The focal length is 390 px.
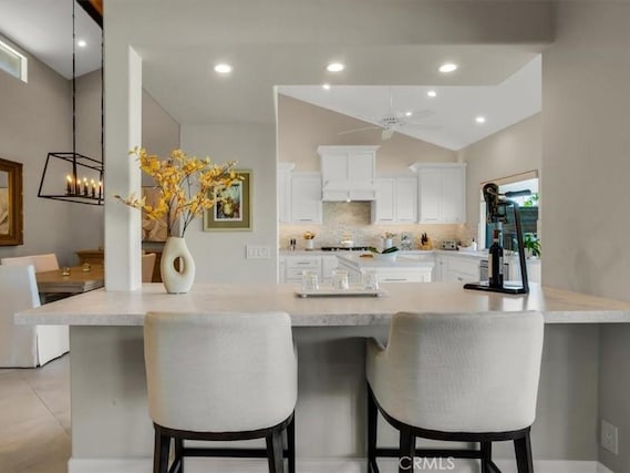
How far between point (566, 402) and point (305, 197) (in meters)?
5.60

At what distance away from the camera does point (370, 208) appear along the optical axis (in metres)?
7.40

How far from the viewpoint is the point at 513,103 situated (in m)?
5.05

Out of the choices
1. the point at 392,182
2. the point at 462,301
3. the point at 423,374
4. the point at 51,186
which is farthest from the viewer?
the point at 392,182

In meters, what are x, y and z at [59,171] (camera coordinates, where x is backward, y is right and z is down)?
(-6.14, -4.11, -1.05)

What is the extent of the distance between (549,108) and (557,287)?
941mm

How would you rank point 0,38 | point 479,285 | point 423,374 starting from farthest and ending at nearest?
point 0,38
point 479,285
point 423,374

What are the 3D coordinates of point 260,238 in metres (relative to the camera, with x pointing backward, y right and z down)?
(-3.62, -0.51, 0.02)

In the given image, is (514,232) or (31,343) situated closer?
(514,232)

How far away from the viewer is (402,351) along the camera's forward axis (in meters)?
1.27

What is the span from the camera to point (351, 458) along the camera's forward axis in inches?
72.5

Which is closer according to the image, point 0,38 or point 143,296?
point 143,296

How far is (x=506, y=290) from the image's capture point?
1.94 meters

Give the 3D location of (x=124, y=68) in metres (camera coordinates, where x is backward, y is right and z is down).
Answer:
(-1.96, -0.97, -0.86)

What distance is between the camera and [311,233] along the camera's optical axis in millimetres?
7322

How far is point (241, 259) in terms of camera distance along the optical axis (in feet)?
11.8

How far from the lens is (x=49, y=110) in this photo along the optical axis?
5920 mm

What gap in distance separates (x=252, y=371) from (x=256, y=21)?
1673 mm

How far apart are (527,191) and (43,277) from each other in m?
5.88

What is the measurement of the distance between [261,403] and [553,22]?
223cm

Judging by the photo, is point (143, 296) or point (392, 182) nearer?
point (143, 296)

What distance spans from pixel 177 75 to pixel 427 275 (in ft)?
8.58

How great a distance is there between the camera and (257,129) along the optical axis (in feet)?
11.6
